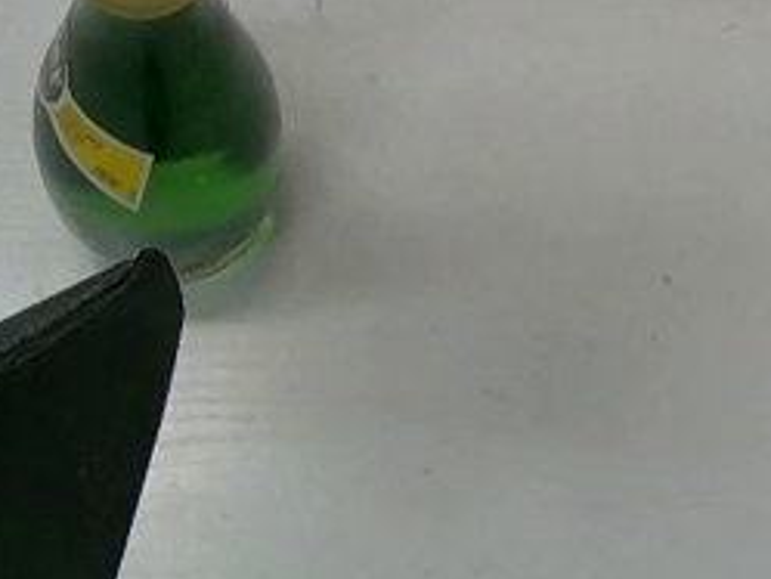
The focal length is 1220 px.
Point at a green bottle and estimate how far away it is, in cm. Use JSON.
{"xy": [150, 128], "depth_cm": 29.0}
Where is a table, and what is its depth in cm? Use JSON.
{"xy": [667, 174], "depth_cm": 46.2}
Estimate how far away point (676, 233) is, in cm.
45.4
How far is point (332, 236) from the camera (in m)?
0.42
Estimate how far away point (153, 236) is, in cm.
33.4
